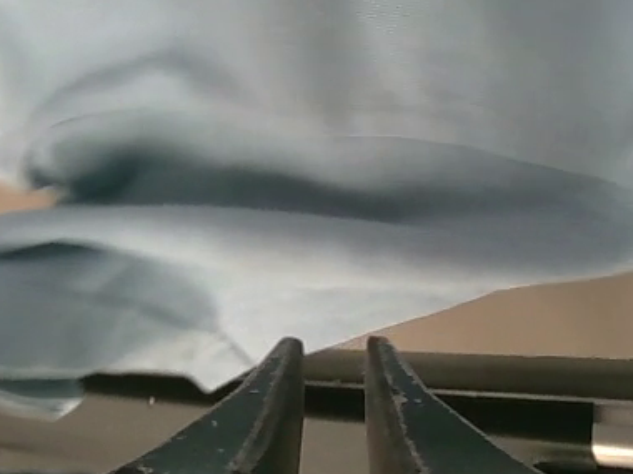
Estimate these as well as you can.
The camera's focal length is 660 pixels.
> From where the camera sits, does the surface at (x=408, y=120) lie nearer than the surface at (x=415, y=256)?
yes
> From where the camera sits, does the surface at (x=35, y=446) lie nearer than the surface at (x=565, y=202)?
no
> From where the camera sits, does the surface at (x=590, y=295) lie nearer than the surface at (x=358, y=459)?
yes
